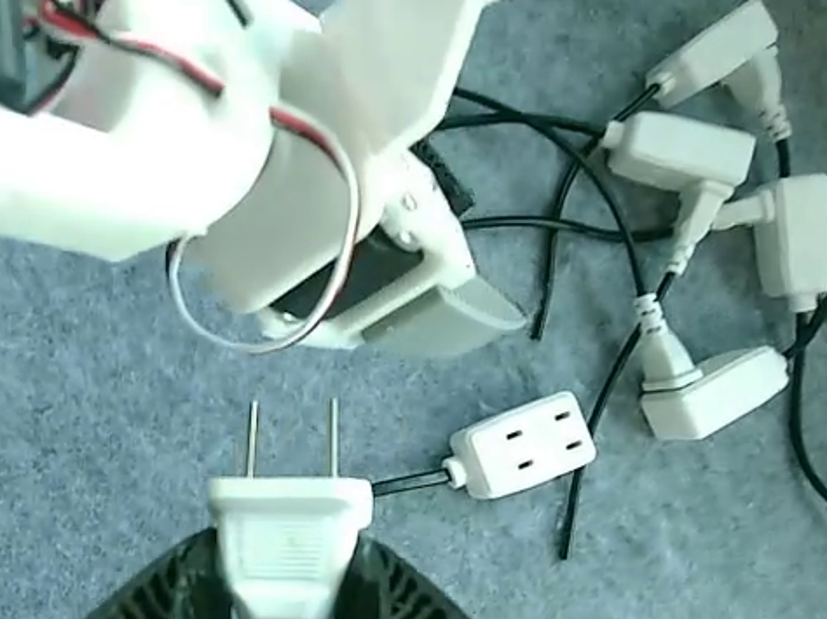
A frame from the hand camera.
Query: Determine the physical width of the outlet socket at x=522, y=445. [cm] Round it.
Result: ~3 cm.
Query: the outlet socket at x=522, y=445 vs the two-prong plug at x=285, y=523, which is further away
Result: The outlet socket.
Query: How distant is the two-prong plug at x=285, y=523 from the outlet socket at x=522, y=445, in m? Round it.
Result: ~0.19 m.
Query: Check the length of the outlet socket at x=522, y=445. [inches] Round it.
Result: ~2 in.
